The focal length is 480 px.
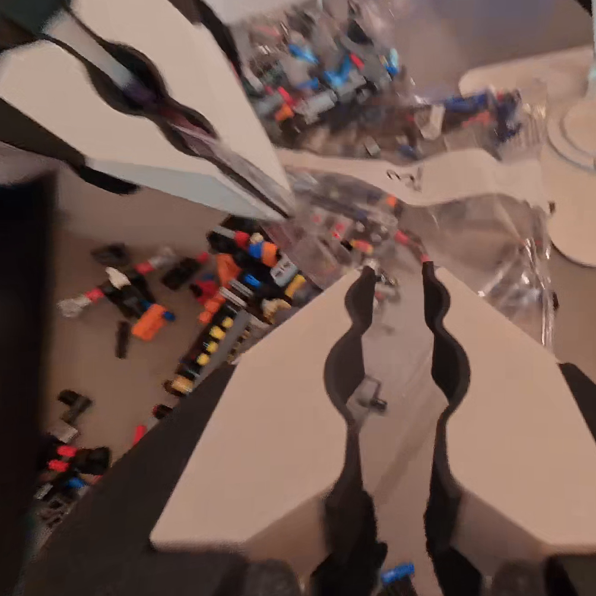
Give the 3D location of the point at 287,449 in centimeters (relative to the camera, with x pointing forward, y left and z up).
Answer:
(7.7, 0.1, -2.4)

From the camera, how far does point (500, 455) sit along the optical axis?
0.069 metres

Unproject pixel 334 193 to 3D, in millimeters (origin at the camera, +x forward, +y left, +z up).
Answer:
(312, -26, 66)

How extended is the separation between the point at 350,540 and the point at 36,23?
240 mm

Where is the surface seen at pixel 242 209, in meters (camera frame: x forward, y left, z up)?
(0.171, 0.017, 0.029)

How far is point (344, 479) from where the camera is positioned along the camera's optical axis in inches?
2.78

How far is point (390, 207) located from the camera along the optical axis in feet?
1.003

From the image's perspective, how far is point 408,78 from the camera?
0.417 metres

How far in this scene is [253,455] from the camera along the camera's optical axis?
0.077 m

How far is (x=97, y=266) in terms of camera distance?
14.12 inches

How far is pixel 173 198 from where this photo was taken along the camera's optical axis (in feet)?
1.260

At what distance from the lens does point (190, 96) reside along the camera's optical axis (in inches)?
6.69

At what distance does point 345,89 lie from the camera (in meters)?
0.376
